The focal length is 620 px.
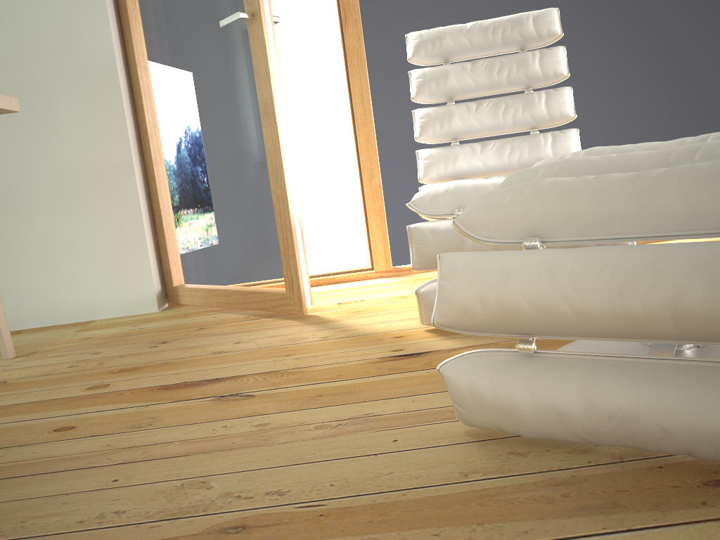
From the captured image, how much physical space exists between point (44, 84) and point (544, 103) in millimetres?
1969

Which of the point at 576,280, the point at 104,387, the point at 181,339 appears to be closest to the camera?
the point at 576,280

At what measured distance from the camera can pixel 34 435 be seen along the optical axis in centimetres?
129

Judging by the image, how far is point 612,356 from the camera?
868 mm

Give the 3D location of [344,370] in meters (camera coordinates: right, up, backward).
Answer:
(-0.04, -0.28, -1.46)

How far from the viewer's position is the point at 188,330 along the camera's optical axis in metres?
2.17

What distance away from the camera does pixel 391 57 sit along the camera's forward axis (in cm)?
268

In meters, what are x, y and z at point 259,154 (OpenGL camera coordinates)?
(-0.35, 0.33, -2.14)

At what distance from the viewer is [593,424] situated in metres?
0.85

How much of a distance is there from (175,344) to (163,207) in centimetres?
88

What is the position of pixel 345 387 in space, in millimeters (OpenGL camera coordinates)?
(-31, -292, -1341)

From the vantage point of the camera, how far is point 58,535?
0.87 metres

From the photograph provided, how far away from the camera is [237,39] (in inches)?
83.3

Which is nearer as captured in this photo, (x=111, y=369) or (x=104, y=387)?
(x=104, y=387)

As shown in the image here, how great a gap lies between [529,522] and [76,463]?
2.63ft

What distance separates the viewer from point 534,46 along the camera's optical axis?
2.30m

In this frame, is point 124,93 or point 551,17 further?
point 124,93

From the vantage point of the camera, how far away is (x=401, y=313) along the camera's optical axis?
198cm

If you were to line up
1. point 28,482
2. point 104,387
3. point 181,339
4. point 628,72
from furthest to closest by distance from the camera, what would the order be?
1. point 628,72
2. point 181,339
3. point 104,387
4. point 28,482

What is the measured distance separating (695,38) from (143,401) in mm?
2625

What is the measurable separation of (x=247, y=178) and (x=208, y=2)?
24.9 inches

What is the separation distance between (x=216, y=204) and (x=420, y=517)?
178 cm

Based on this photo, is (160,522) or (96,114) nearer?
(160,522)
